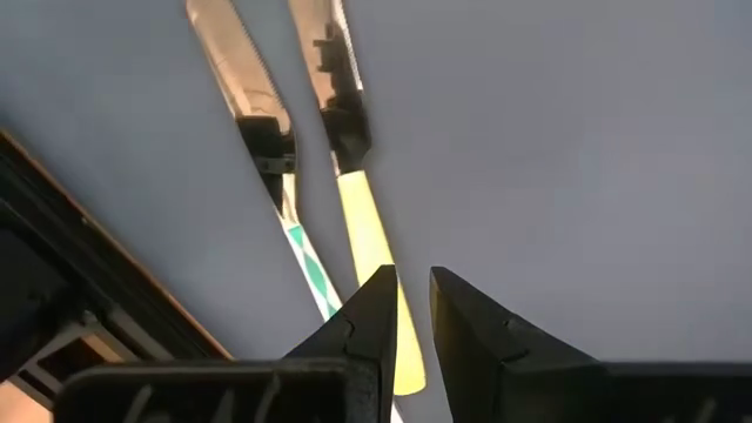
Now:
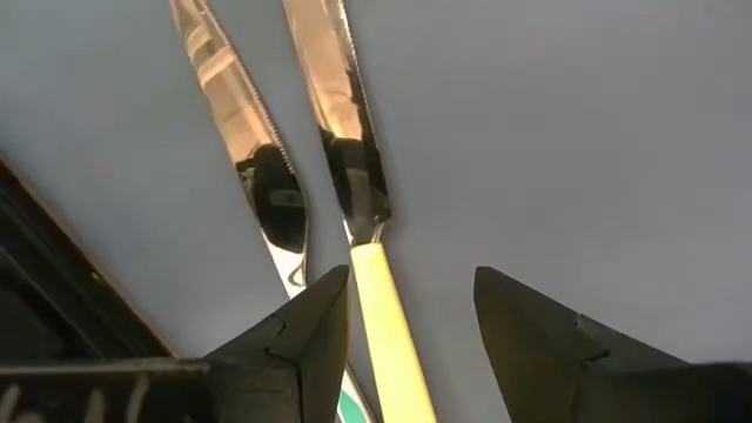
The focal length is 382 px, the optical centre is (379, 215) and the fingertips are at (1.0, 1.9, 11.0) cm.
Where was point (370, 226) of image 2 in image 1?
[354, 157]
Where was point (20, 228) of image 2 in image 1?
[9, 176]
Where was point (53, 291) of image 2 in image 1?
[49, 238]
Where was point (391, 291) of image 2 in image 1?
[375, 214]
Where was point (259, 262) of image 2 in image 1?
[253, 201]
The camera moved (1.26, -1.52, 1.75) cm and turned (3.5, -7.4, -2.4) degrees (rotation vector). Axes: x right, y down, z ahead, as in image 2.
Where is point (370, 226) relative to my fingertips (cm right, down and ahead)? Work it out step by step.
Same point in image 1: (354, 157)
Lens distortion: small
Corrected for the turn = (354, 157) rotated by (-3.5, 7.4, 2.4) degrees = (405, 181)
Parallax in y = 181 - 226 = -45 px
Pixels from centre = 181 - 215 = -34 px
Depth = (focal length * move down - pixels from centre * move ahead) / parallax = (382 * (-1.52) - (-34) * 1.75) / (-45) = (-580.64 - (-59.5)) / (-45) = -521.14 / (-45) = 11.6 cm
Right of the camera = (x - centre x) * depth / focal length = (370 - 379) * 11.6 / 382 = -0.3 cm
Down from the camera = (y - centre y) * depth / focal length = (226 - 215) * 11.6 / 382 = 0.3 cm
From the fingertips = (right, down, depth) - fingertips = (-0.3, 0.3, 11.6) - (1.0, 1.9, 11.0) = (-1.3, -1.6, 0.6) cm
If I closed now, would that point be between the fingertips? maybe
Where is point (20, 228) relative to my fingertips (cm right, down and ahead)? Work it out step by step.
Same point in image 1: (9, 176)
Lens distortion: small
Corrected for the turn = (9, 176) rotated by (-3.5, 7.4, 2.4) degrees = (97, 190)
Parallax in x = 97 - 20 = 77 px
Pixels from centre = 97 - 379 = -282 px
Depth = (focal length * move right - pixels from centre * move ahead) / parallax = (382 * 1.26 - (-282) * 1.75) / 77 = (481.32 - (-493.5)) / 77 = 974.82 / 77 = 12.7 cm
Right of the camera ≈ -12.1 cm
Down from the camera ≈ 0.5 cm
From the fingertips = (right, down, depth) - fingertips = (-12.1, 0.5, 12.7) - (1.0, 1.9, 11.0) = (-13.1, -1.4, 1.7) cm
If I closed now, would that point be between the fingertips? no
